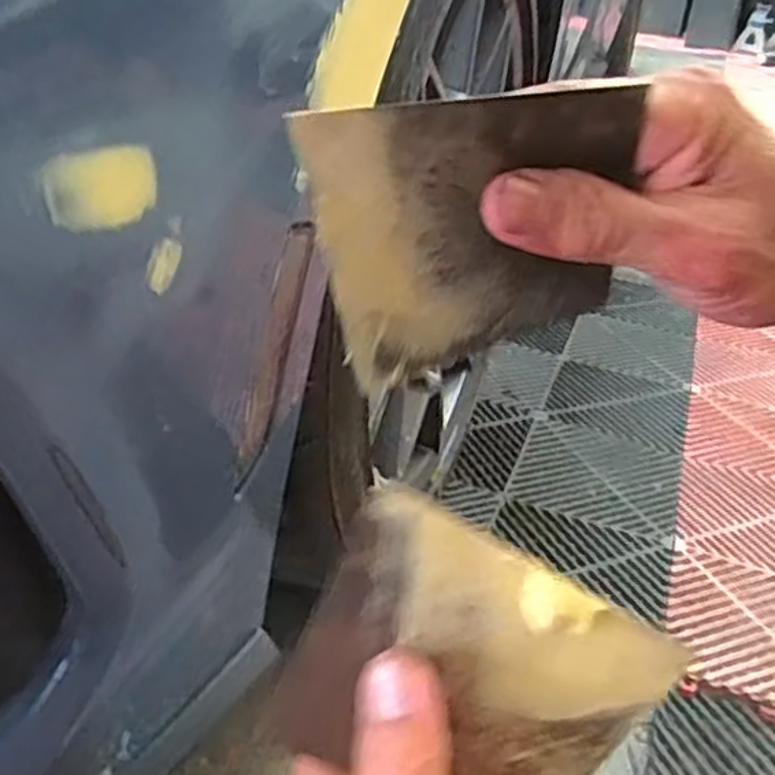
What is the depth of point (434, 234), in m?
0.28
